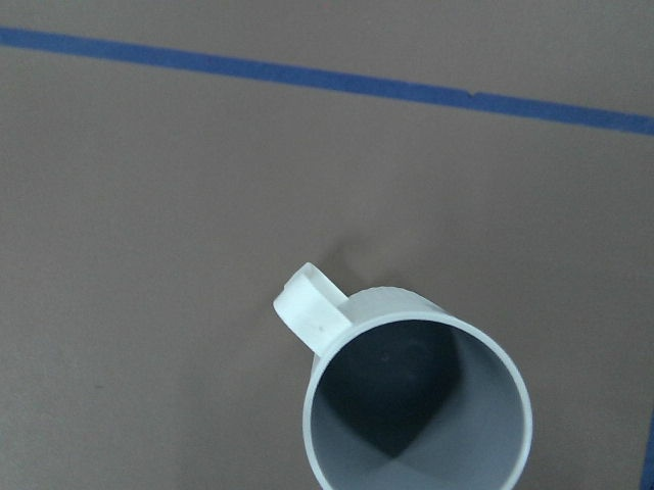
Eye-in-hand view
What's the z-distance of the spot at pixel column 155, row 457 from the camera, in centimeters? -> ~27.0 cm
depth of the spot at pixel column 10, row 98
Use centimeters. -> ~26.1 cm
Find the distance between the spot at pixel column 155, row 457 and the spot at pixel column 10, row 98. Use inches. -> ~8.5 in
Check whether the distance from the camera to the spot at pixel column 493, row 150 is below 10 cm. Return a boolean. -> False
